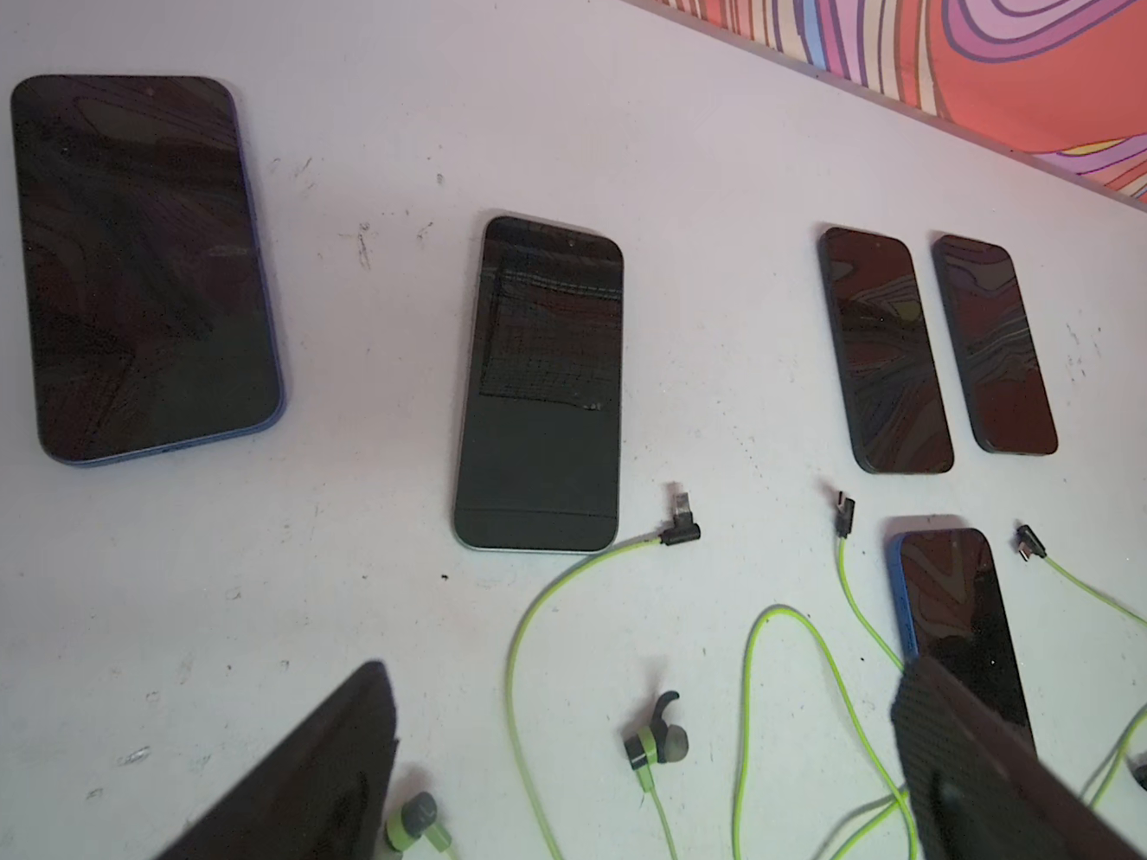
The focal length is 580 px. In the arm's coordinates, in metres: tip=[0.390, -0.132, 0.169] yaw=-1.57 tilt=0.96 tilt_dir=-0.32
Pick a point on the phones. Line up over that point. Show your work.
Phones: pixel (139, 263)
Going straight down, the gripper lands at: (480, 668)
Error right in the picture ≈ -0.142 m
Error up in the picture ≈ 0.132 m
Picture right, in the arm's axes = (cos(yaw), sin(yaw)) = (cos(-1.57), sin(-1.57)) = (0.001, -1.000)
Picture up, in the arm's axes = (-sin(yaw), cos(yaw)) = (1.000, 0.001)
Move = error right × picture right + error up × picture up = -0.142 × (0.001, -1.000) + 0.132 × (1.000, 0.001) = (0.132, 0.142) m
Target = tip + move = (0.390, -0.132) + (0.132, 0.142) = (0.522, 0.010) m
Distance to move = √(0.132² + 0.142²) = 0.194 m
Lined up before the move (within 0.02 m)? 0.194 ≥ 0.02, so no
